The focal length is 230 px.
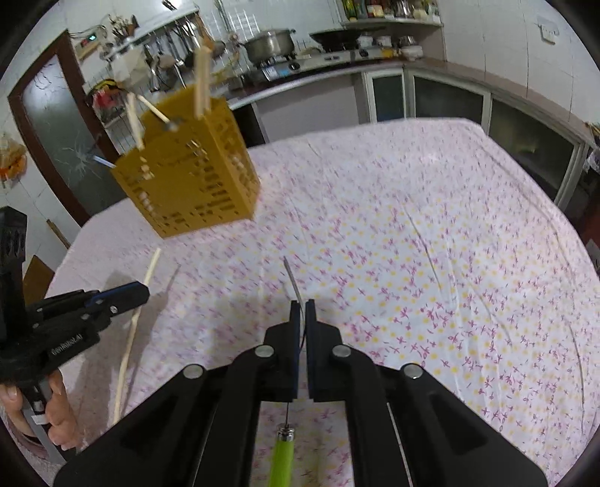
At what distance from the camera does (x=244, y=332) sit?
0.169m

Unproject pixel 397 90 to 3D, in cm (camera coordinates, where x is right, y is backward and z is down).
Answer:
(54.7, -100.5, -88.3)

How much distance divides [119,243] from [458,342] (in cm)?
47.6

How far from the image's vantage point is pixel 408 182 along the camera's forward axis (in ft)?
0.756

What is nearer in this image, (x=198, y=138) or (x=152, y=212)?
(x=198, y=138)

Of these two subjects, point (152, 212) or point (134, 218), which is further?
point (134, 218)

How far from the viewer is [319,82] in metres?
0.891

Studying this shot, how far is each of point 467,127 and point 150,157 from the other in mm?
473

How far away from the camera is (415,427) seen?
0.045 meters

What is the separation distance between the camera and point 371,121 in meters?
1.095

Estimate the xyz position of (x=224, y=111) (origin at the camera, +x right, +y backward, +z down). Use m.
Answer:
(-0.083, -0.212, -0.147)

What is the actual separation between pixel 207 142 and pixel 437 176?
250mm

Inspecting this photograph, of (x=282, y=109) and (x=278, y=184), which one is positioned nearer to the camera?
(x=278, y=184)

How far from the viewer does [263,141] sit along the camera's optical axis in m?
0.972

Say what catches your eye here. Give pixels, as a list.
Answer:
- green-handled fork (282, 455)

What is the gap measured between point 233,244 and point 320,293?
0.370 feet

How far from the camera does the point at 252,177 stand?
27.8 cm

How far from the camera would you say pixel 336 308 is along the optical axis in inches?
6.46
